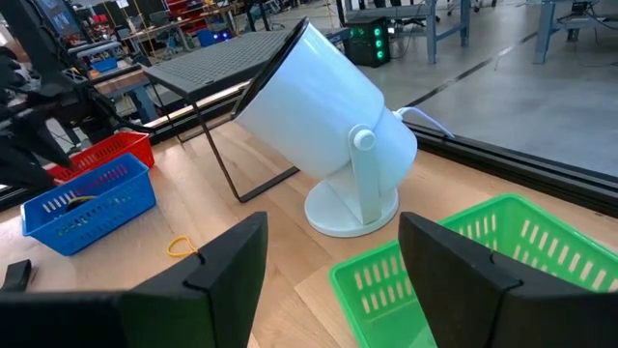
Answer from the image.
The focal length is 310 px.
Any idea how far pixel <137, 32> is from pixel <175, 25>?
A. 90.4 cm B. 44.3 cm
B.
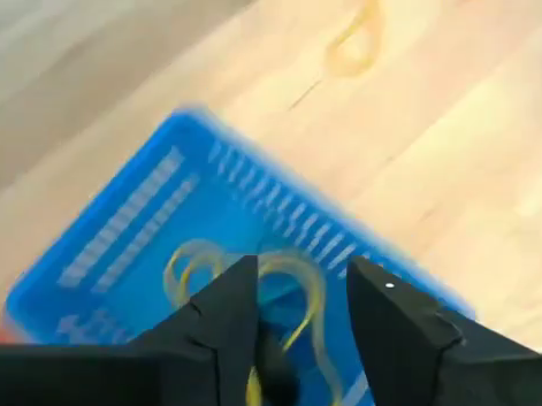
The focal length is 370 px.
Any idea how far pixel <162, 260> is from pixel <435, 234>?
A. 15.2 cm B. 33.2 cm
A.
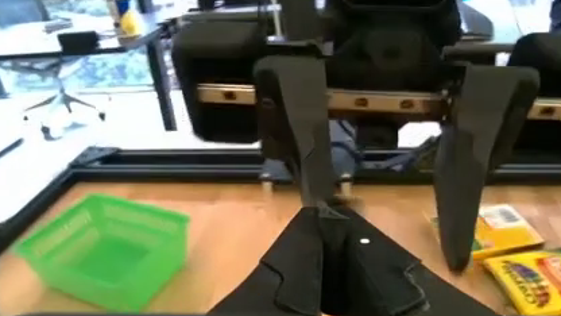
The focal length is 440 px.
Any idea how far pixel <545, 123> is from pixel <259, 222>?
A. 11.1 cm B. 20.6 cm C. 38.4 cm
C.
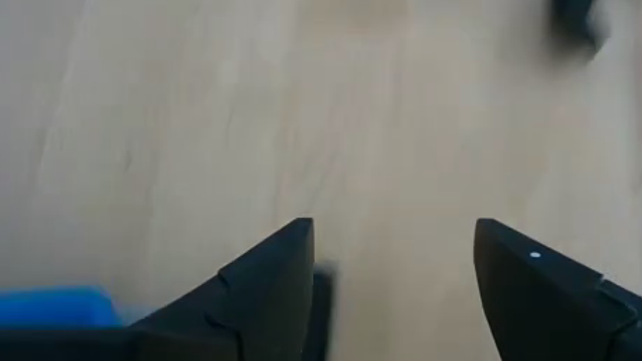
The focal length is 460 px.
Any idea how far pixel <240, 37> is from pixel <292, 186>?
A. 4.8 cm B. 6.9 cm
B.
